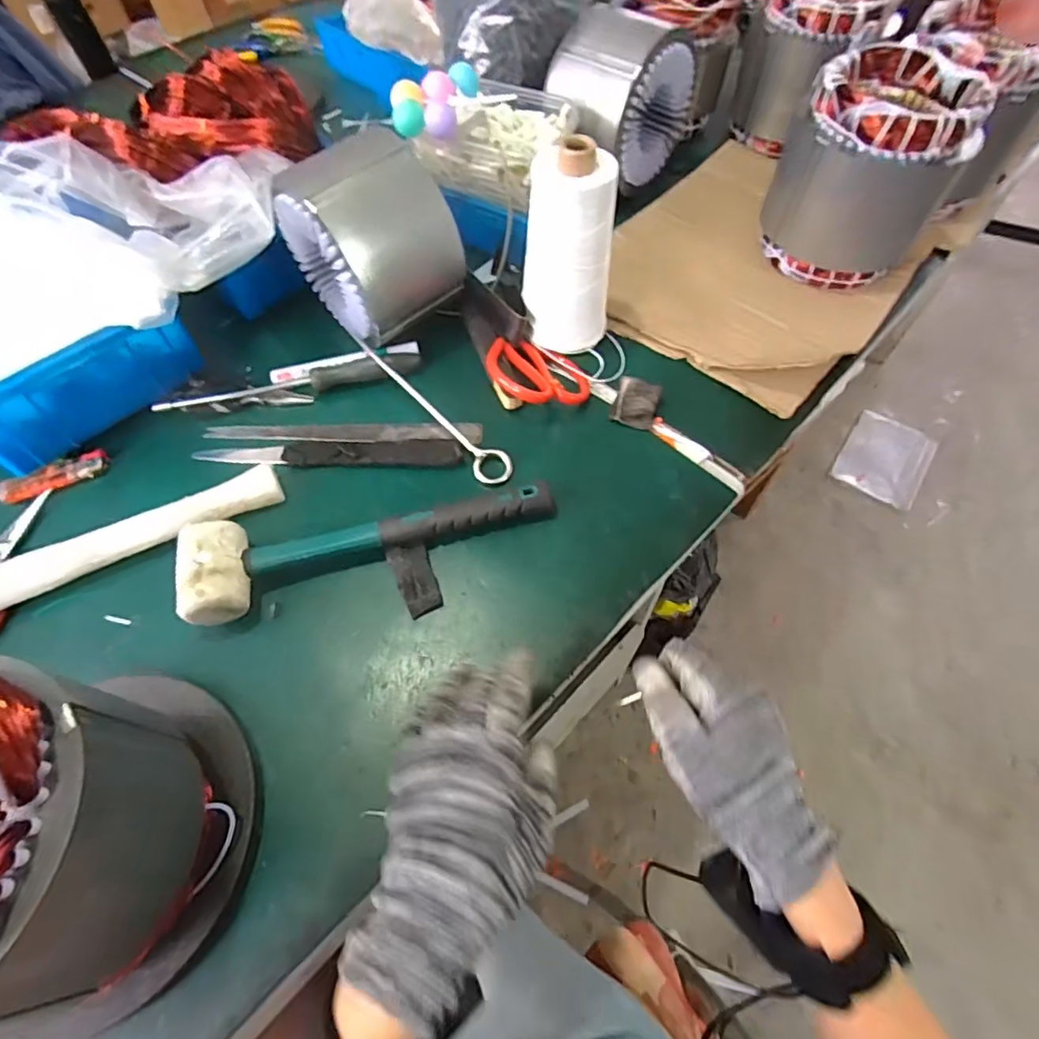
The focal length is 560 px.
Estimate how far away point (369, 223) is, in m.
0.47
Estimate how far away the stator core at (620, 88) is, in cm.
62.4
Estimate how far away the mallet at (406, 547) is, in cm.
44.0
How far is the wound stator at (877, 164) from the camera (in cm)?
53.8
